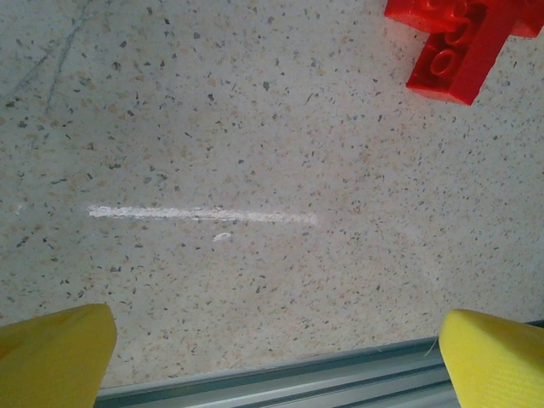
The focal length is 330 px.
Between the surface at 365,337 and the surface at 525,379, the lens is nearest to the surface at 525,379.
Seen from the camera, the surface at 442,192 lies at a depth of two hundred thirty-seven millimetres.
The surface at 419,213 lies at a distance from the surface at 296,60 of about one hundred forty-four millimetres.
